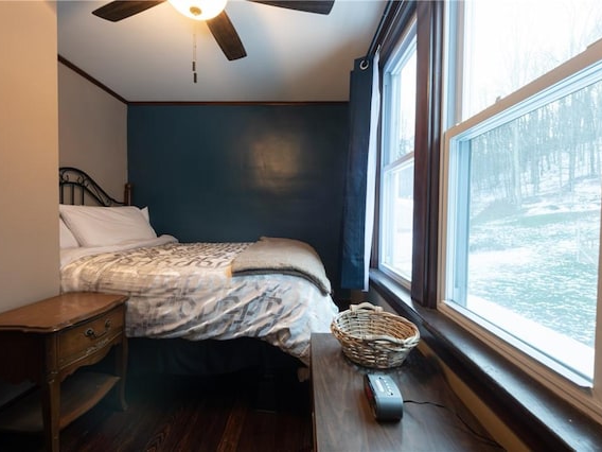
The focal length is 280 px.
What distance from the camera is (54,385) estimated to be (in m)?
1.01

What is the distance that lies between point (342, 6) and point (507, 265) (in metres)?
1.72

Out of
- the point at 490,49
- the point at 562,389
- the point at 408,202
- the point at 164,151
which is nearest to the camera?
the point at 562,389

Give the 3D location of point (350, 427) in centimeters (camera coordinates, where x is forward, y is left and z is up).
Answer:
(63, -11, -46)

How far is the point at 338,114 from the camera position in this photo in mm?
3144

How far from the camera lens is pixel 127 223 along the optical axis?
94.5 inches

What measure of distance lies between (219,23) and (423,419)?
78.3 inches

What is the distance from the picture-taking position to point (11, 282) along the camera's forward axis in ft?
3.97

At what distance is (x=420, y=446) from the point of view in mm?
587

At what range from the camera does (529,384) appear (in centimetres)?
66

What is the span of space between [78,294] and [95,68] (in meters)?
2.10

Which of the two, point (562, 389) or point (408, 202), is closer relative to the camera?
point (562, 389)

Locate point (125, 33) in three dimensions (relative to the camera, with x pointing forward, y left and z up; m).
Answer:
(1.92, 1.26, 1.38)

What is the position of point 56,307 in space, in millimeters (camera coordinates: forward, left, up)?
(1205, 1107, -366)

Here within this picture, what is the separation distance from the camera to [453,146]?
1.12 metres

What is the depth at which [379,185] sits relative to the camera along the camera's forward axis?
2.23 metres

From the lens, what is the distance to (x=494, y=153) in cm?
94

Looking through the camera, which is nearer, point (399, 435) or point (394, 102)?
point (399, 435)

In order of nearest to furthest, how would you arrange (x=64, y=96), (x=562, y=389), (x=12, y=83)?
(x=562, y=389), (x=12, y=83), (x=64, y=96)

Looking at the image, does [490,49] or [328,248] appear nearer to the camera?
[490,49]

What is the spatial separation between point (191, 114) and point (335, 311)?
2.77 meters

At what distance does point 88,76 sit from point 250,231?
211 centimetres

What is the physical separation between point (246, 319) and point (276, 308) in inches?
6.6
